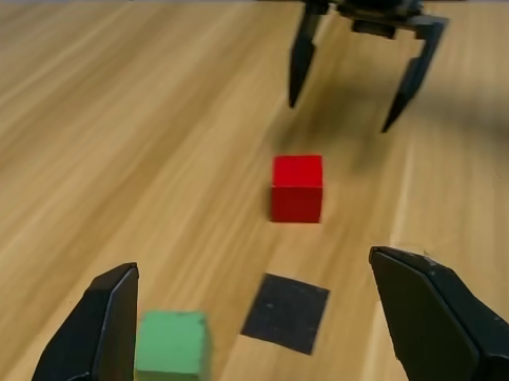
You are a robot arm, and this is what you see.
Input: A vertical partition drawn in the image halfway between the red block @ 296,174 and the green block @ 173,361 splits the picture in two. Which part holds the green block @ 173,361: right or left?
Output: Left
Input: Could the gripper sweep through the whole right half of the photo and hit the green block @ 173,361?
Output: No
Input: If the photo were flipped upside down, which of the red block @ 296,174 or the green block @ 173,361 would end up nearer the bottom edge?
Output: The red block
